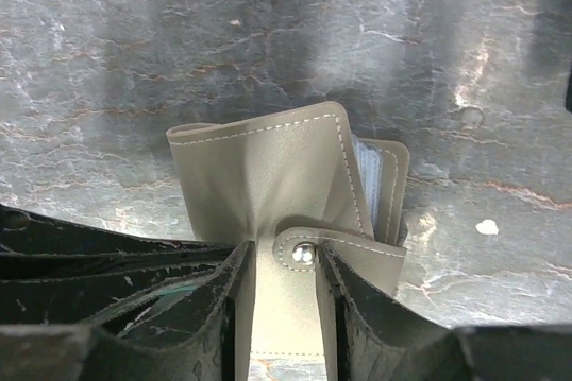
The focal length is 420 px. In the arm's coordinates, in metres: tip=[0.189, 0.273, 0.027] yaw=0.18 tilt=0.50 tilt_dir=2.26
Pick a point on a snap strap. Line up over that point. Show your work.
Snap strap: at (299, 254)
Going straight down, the gripper lands at: (286, 252)
Gap right in the image ≈ 0.005 m
Gap up in the image ≈ -0.001 m
Image right, in the arm's axes = (cos(yaw), sin(yaw)) = (cos(0.18), sin(0.18)) = (0.984, 0.179)
Image up, in the arm's axes = (-sin(yaw), cos(yaw)) = (-0.179, 0.984)
Move = gap right × image right + gap up × image up = 0.005 × (0.984, 0.179) + (-0.001) × (-0.179, 0.984) = (0.005, 0.000) m
New position = tip + move = (0.189, 0.273) + (0.005, 0.000) = (0.194, 0.273) m
Length of the move = √(0.005² + 0.000²) = 0.005 m
Lined up already (within 0.02 m)? 0.005 < 0.02, so yes
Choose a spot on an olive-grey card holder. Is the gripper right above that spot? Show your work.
Olive-grey card holder: at (262, 176)
Going straight down, the gripper lands at: (286, 252)
Gap right in the image ≈ -0.008 m
Gap up in the image ≈ 0.028 m
Image right, in the arm's axes = (cos(yaw), sin(yaw)) = (cos(0.18), sin(0.18)) = (0.984, 0.179)
Image up, in the arm's axes = (-sin(yaw), cos(yaw)) = (-0.179, 0.984)
Move = gap right × image right + gap up × image up = -0.008 × (0.984, 0.179) + 0.028 × (-0.179, 0.984) = (-0.013, 0.026) m
New position = tip + move = (0.189, 0.273) + (-0.013, 0.026) = (0.176, 0.299) m
Length of the move = √((-0.013)² + 0.026²) = 0.029 m
Lined up (within 0.02 m)? 0.029 ≥ 0.02, so no
